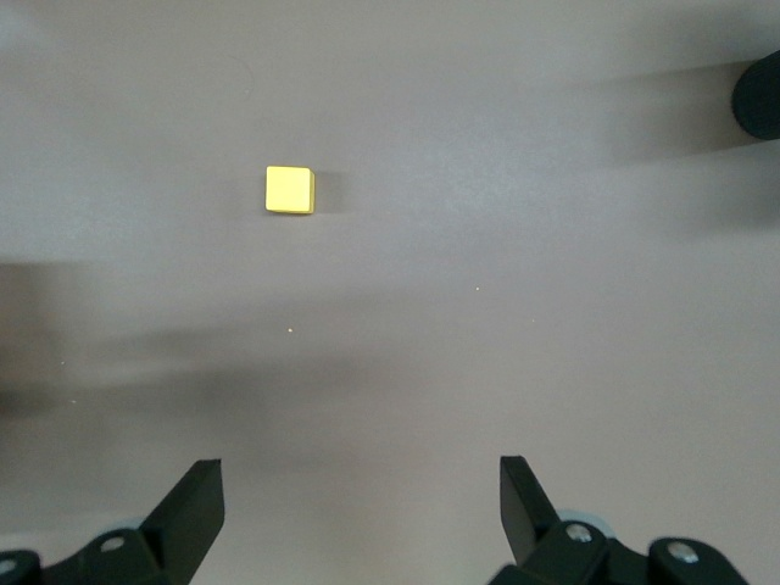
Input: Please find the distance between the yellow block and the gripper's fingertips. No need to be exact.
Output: 17 in
